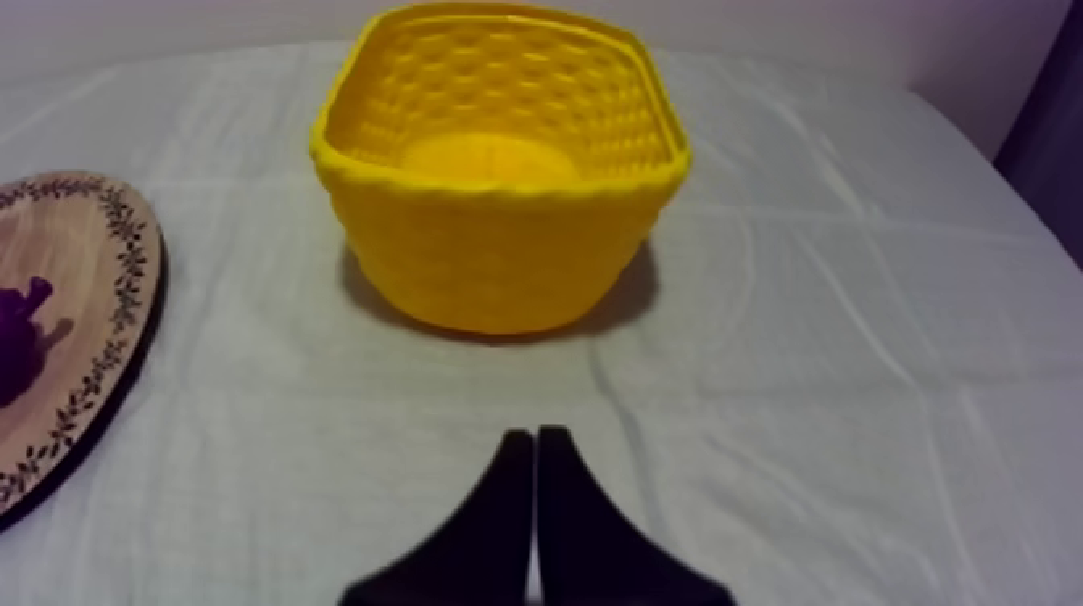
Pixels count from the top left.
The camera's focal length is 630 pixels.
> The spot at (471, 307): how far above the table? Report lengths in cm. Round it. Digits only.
3
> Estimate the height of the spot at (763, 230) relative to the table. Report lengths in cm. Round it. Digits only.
0
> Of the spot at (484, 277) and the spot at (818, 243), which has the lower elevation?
spot at (818, 243)
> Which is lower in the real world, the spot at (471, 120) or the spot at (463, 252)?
spot at (471, 120)
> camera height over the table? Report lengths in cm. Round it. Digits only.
26
